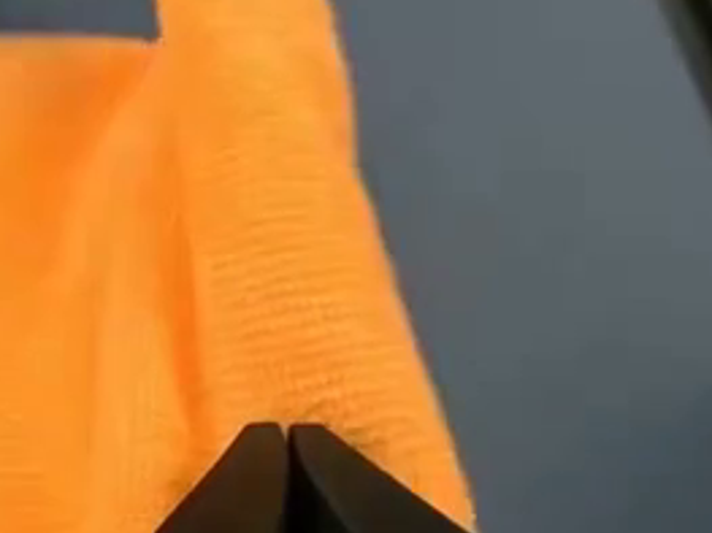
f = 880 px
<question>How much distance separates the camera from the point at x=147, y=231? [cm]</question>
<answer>It's 12.0 centimeters away.</answer>
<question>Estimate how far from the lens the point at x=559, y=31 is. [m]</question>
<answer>About 0.200 meters from the camera.</answer>
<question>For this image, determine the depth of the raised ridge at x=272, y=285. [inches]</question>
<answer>4.2 inches from the camera.</answer>
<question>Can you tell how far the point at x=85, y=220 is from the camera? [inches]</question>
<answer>It's about 5.0 inches away.</answer>
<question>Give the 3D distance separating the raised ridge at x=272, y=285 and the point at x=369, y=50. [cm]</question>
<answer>Approximately 9.3 centimeters.</answer>
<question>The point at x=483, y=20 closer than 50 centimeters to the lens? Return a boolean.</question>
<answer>True</answer>
